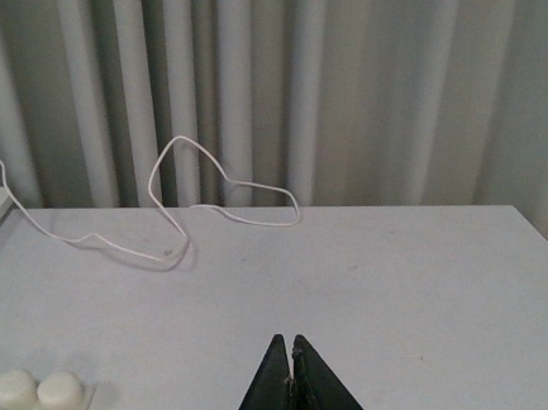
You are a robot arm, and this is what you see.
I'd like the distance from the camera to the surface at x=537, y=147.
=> 58.7 cm.
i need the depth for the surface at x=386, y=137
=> 59.9 cm.
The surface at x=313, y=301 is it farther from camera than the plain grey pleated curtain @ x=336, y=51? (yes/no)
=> No.
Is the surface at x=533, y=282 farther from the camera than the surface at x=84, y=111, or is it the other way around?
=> The surface at x=84, y=111.
